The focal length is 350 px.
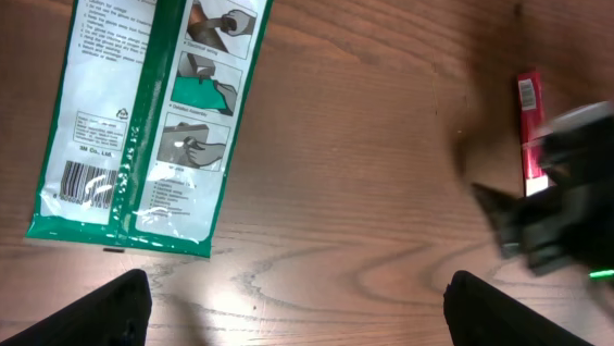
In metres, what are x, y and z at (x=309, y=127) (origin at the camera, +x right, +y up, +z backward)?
(0.002, 0.042, -0.324)

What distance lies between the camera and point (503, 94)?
0.39 m

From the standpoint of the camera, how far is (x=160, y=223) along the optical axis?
285 mm

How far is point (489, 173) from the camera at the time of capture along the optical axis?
16.07 inches

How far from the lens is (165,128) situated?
0.878 ft

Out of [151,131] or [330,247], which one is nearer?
[151,131]

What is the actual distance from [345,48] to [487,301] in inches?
10.97

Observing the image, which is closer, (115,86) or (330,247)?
(115,86)

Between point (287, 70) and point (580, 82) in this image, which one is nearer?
point (287, 70)

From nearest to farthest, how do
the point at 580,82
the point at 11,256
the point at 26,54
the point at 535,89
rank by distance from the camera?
1. the point at 26,54
2. the point at 11,256
3. the point at 535,89
4. the point at 580,82

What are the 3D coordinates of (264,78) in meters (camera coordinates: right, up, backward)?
(-0.037, 0.081, -0.300)

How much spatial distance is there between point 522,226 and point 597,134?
0.279 ft

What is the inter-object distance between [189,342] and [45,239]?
0.16m

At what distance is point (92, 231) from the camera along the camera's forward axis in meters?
0.27

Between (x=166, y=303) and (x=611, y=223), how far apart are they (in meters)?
0.36

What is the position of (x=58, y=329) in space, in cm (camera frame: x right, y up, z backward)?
(-4.4, -2.8, -6.1)

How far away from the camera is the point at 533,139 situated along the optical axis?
40.7cm

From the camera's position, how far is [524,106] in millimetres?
396

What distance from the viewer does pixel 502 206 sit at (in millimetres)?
305

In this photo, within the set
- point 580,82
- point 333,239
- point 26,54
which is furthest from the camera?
point 580,82

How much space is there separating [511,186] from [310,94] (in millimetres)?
275

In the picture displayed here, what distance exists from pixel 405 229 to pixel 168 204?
244 millimetres

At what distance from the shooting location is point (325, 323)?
381 mm
